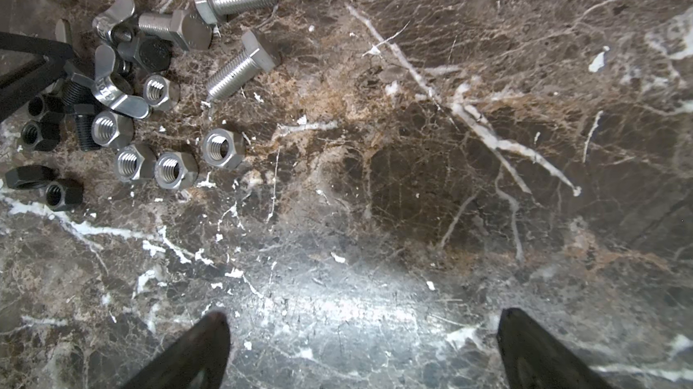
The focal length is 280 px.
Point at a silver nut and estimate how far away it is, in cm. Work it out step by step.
Pixel: (175, 168)
Edge pixels: (154, 169), (198, 172)
Span in the image = √((198 − 154)² + (172 − 169)²) = 44 px
Real span ≈ 2.9 cm
Distance = focal length × real span / span in the image = 280 × 2.9 / 44 = 18.5 cm
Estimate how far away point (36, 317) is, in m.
0.222
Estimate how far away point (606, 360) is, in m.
0.146
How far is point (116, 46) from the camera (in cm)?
20.8
